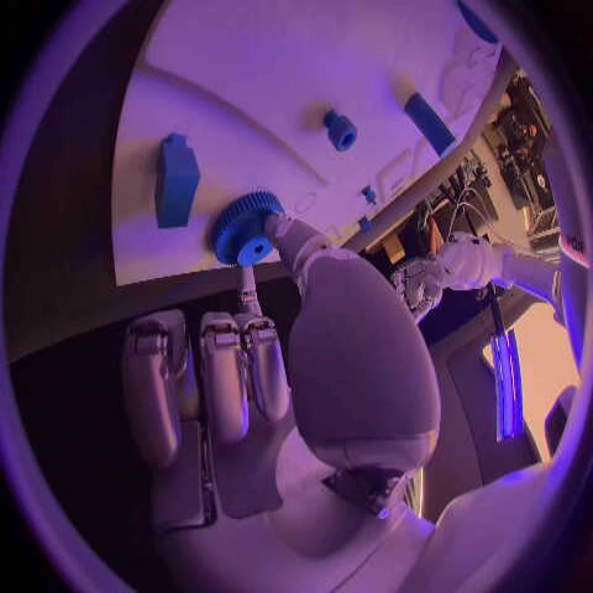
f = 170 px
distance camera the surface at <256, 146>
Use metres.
0.072 meters, roughly.
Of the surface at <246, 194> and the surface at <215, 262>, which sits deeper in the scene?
It would be the surface at <215, 262>.
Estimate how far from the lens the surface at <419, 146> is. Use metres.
That's 0.138 meters.
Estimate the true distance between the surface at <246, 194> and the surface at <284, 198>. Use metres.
roughly 0.036 meters
